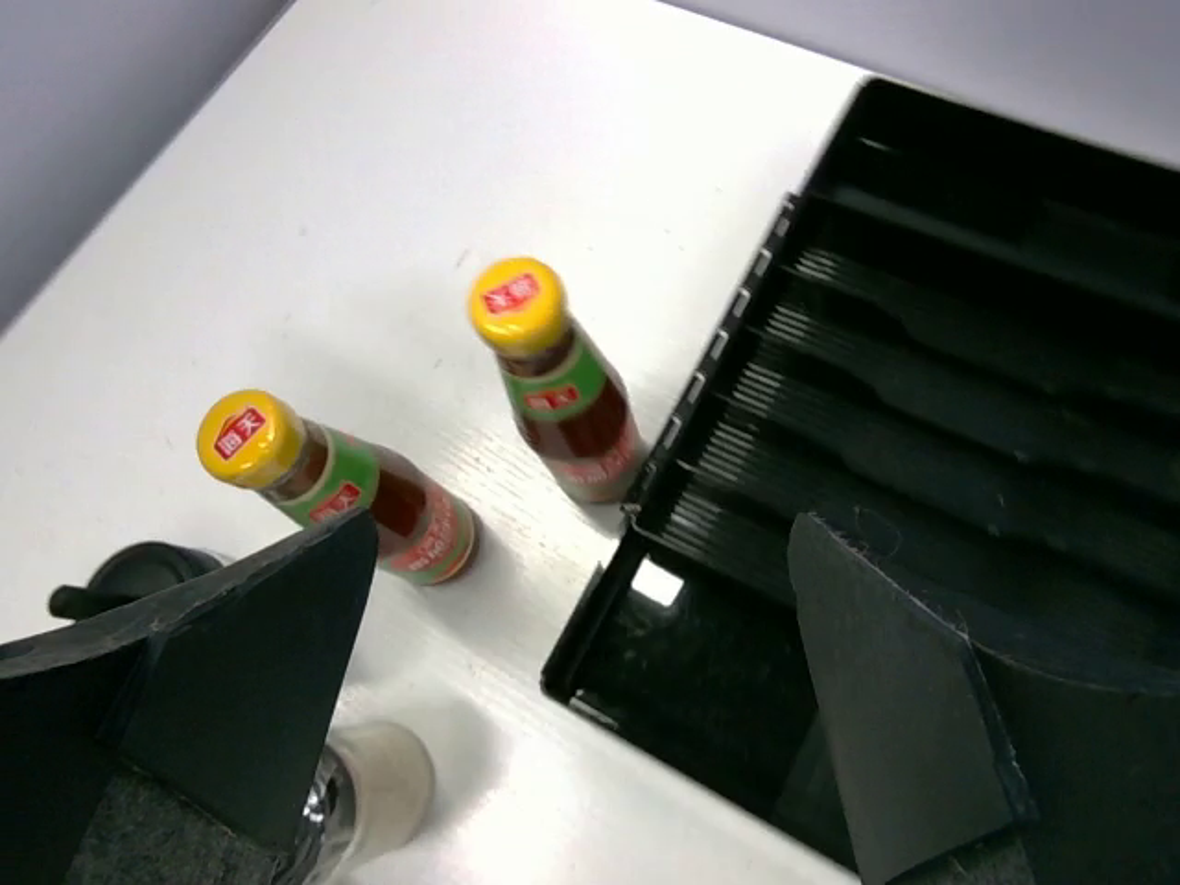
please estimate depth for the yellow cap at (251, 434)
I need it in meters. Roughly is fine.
~0.24 m.

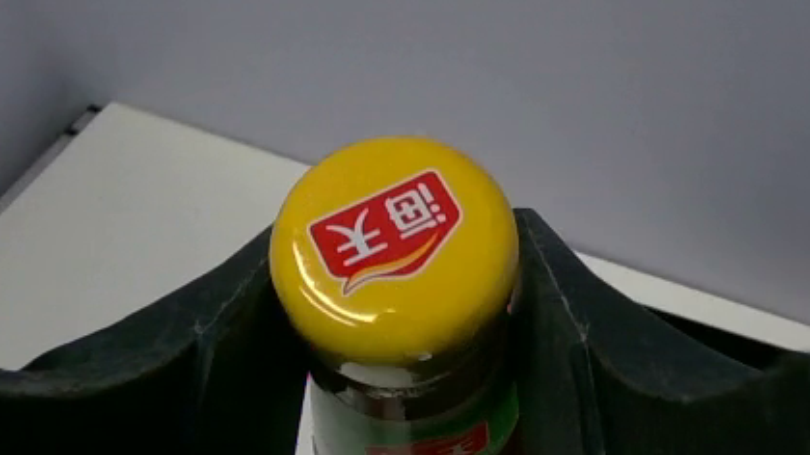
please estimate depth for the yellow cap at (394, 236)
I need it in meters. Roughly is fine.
~0.10 m.

